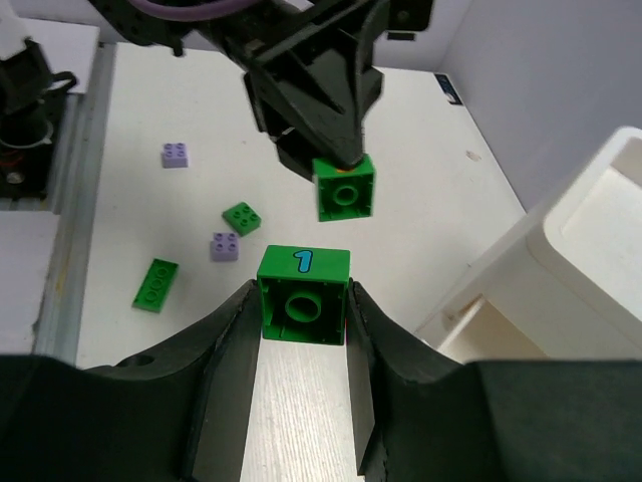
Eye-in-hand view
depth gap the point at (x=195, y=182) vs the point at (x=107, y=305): 5 in.
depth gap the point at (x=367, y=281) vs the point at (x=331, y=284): 16 in.
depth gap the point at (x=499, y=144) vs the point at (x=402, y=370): 28 in.
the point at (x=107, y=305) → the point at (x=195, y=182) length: 8 in.
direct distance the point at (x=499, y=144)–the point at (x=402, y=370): 32 in.
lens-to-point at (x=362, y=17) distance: 10 in.
